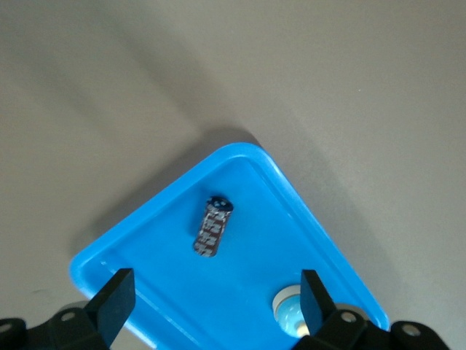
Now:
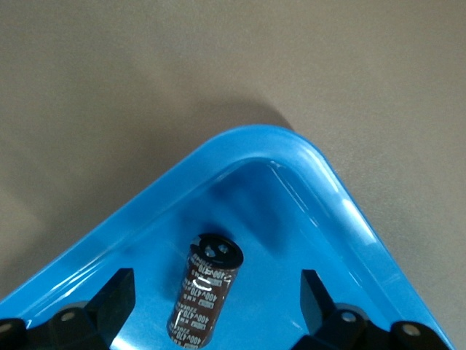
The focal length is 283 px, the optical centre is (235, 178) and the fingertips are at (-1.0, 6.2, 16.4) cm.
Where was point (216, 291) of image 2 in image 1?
[220, 223]
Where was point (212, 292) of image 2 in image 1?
[219, 224]
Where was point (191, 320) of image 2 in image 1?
[206, 240]
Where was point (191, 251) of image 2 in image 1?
[206, 204]
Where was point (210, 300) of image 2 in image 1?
[217, 228]
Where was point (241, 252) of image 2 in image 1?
[233, 204]
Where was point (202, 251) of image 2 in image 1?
[212, 203]
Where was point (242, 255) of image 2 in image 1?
[233, 206]
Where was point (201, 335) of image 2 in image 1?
[212, 248]
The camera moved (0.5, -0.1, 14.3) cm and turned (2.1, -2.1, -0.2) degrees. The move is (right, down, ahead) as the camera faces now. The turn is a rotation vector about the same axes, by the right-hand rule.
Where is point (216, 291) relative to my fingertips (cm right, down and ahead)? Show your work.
In image 1: (220, 223)
Lens distortion: small
Without the rotation = (220, 223) rotated by (-2.1, 2.1, 0.2) degrees = (230, 234)
Disparity in y = 234 - 291 = -57 px
Pixels from centre = 234 - 178 = 56 px
Depth = (focal length * move down - pixels from centre * move ahead) / disparity = (283 * (-0.1) - 56 * 14.3) / (-57) = (-28.3 - 800.8) / (-57) = -829.1 / (-57) = 14.5 cm
Right of the camera = (x - centre x) * depth / focal length = (216 - 235) * 14.5 / 283 = -1.0 cm
Down from the camera = (y - centre y) * depth / focal length = (291 - 178) * 14.5 / 283 = 5.8 cm
From the fingertips = (right, down, depth) - fingertips = (-1.0, 5.8, 14.5) - (-1.0, 6.2, 16.4) = (0.0, -0.4, -1.9) cm
Between the fingers? yes
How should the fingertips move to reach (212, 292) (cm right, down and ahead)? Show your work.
In image 1: (219, 224)
Lens distortion: small
Without the rotation = (219, 224) rotated by (-2.1, 2.1, 0.2) degrees = (229, 235)
Disparity in y = 235 - 292 = -57 px
Pixels from centre = 235 - 178 = 57 px
Depth = (focal length * move down - pixels from centre * move ahead) / disparity = (283 * (-0.1) - 57 * 14.3) / (-57) = (-28.3 - 815.1) / (-57) = -843.4 / (-57) = 14.8 cm
Right of the camera = (x - centre x) * depth / focal length = (212 - 235) * 14.8 / 283 = -1.2 cm
Down from the camera = (y - centre y) * depth / focal length = (292 - 178) * 14.8 / 283 = 6.0 cm
From the fingertips = (right, down, depth) - fingertips = (-1.2, 6.0, 14.8) - (-1.0, 6.2, 16.4) = (-0.2, -0.2, -1.6) cm
Between the fingers? yes
